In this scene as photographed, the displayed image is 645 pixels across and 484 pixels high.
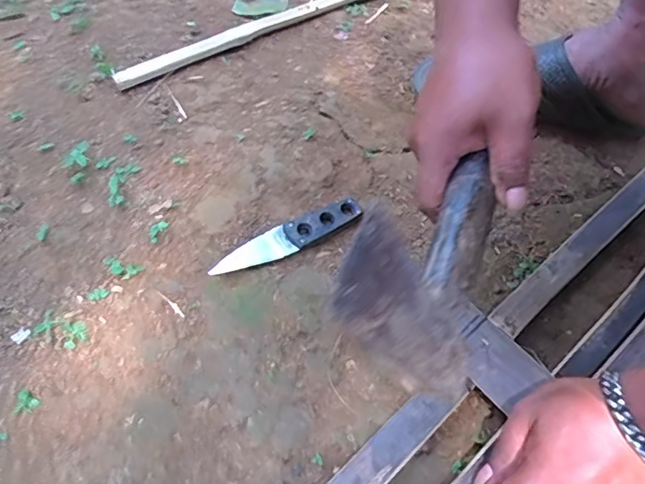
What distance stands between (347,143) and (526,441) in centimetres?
33.3

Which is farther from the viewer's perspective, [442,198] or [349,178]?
[349,178]

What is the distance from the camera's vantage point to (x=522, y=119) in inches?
12.52

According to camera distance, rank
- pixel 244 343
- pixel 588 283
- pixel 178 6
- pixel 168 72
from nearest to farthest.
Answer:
pixel 244 343
pixel 588 283
pixel 168 72
pixel 178 6

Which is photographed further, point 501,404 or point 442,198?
point 501,404

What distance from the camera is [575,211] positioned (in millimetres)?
530

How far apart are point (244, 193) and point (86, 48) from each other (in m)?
0.31

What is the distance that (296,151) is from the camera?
526 mm

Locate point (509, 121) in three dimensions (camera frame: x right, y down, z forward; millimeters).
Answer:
(114, -73, 318)

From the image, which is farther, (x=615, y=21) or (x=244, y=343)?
(x=615, y=21)

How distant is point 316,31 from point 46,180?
1.224 feet

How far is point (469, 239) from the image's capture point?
314 mm

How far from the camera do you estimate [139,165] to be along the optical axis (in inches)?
20.56

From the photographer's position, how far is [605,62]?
519 mm

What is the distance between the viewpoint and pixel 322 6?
0.68m

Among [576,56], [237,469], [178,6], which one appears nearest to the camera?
[237,469]

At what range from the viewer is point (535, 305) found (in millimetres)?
449

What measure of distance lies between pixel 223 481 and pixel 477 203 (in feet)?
0.85

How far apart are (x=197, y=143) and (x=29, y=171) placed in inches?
6.77

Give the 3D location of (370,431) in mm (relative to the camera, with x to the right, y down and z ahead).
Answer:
(37, 145, 401)

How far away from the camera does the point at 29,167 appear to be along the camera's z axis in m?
0.52

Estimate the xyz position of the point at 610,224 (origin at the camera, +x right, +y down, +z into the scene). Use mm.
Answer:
(273, -16, 498)

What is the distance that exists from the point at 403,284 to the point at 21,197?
418 millimetres
